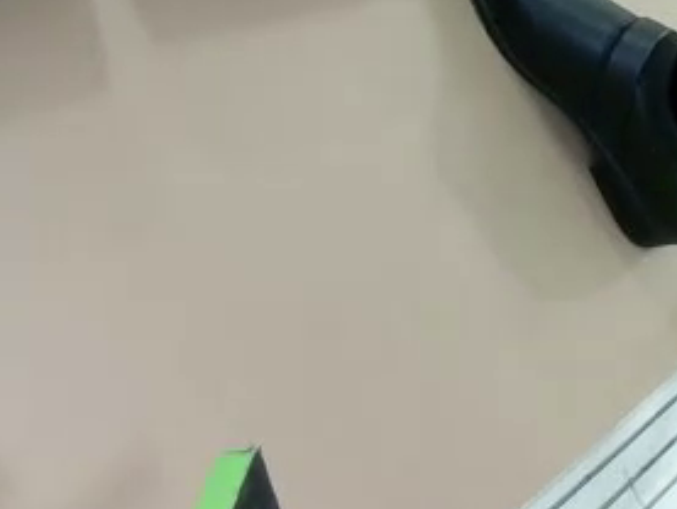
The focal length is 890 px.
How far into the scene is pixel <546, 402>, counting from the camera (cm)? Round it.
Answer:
~52 cm
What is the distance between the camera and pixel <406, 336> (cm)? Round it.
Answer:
~48 cm
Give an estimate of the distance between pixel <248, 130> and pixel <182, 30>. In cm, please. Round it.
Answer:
~6 cm
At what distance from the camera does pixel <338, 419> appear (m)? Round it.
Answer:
~0.45 m
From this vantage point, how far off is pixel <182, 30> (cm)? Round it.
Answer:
~45 cm
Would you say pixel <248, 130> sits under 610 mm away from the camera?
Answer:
Yes
